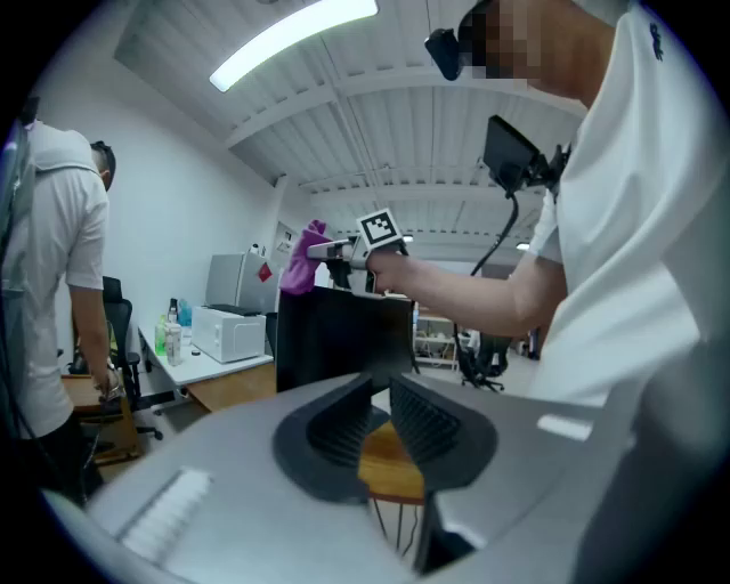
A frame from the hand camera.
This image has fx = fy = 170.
<question>distance from camera to the spot at <356, 185>?</question>
<answer>2.25 m.</answer>
<question>Which of the spot at <315, 168> and the spot at <481, 167> is at the greater distance from the camera?</question>
<answer>The spot at <315, 168>.</answer>
<question>i need the depth for the spot at <275, 208></question>
<answer>1.95 m.</answer>
<question>How far does the spot at <275, 232> lie from the point of view of this shot?</question>
<answer>1.95 m.</answer>
<question>Which sits further from the lens, the spot at <454, 260> or the spot at <253, 183>?</question>
<answer>The spot at <454, 260>.</answer>
